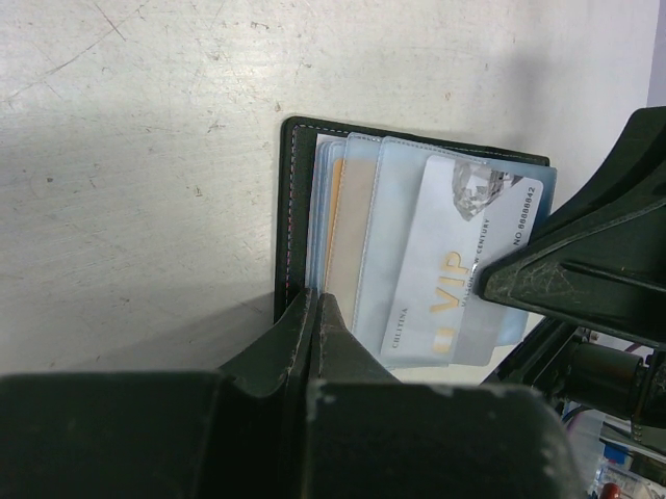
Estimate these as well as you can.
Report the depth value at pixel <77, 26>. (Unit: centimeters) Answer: That's 9.3 centimeters.
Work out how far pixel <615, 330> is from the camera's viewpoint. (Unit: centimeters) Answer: The camera is 16.9 centimeters from pixel <615, 330>.
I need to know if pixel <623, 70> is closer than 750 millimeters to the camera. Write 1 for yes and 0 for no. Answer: 1
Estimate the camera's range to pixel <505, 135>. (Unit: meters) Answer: Looks like 0.252 meters.
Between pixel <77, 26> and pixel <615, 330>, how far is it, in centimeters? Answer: I get 21.1 centimeters.
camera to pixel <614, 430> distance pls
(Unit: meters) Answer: Maybe 0.653 meters.
